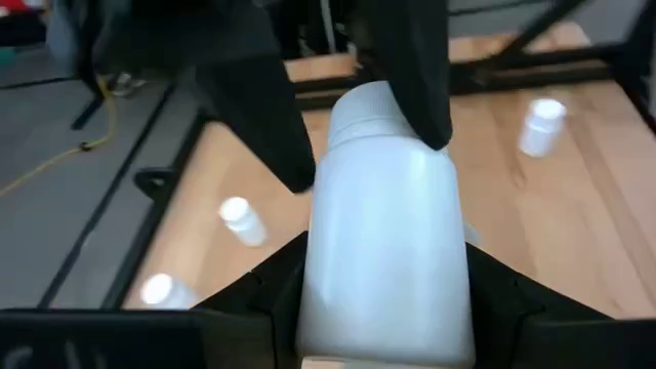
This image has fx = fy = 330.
[INFO] depth of the white pill bottle located at <384, 236>: 7.8 cm.
[INFO] pixel <360, 248> ↔ pixel <366, 157> distance: 2.5 cm.
[INFO] 3D dist pixel <501, 317> to the white pill bottle located at <384, 236>: 2.8 cm.
[INFO] shallower of pixel <501, 317> and pixel <366, 157>: Pixel <501, 317>.
[INFO] viewer distance to pixel <154, 293>: 38.4 cm.
